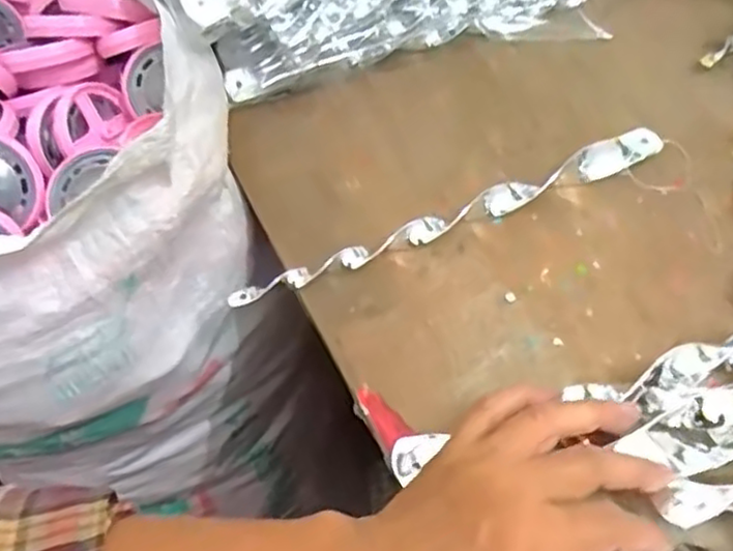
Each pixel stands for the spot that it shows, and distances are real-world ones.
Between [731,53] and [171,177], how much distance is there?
0.416 m

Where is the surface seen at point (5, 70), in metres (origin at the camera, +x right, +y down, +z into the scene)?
(-0.229, -0.130, 0.447)

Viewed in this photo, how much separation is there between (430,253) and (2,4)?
1.155 feet

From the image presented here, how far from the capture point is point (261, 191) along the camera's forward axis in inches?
19.18

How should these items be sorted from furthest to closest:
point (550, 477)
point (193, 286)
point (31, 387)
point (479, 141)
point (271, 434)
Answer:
point (271, 434) → point (479, 141) → point (193, 286) → point (31, 387) → point (550, 477)

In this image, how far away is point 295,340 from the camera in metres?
0.593

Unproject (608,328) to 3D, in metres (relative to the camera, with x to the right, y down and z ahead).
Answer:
(0.136, 0.030, 0.397)

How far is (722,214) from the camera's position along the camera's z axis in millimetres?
440

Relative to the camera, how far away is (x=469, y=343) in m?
0.393

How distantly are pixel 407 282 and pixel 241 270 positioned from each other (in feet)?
0.425

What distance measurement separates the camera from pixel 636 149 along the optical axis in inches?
18.18

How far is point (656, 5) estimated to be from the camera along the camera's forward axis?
1.890ft

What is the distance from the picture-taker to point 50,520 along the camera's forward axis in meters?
0.288

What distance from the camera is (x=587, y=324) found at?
40.0cm

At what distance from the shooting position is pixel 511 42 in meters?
0.546

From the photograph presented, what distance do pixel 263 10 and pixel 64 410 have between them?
10.97 inches

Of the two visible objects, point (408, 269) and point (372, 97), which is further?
point (372, 97)

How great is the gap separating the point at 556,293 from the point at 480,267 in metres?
0.047

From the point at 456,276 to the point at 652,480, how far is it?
16.1cm

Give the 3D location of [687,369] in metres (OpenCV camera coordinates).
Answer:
(0.160, 0.046, 0.350)

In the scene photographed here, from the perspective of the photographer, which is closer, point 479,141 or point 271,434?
point 479,141

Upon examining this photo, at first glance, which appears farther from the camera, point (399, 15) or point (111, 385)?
point (399, 15)

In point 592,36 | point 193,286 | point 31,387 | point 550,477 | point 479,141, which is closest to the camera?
point 550,477
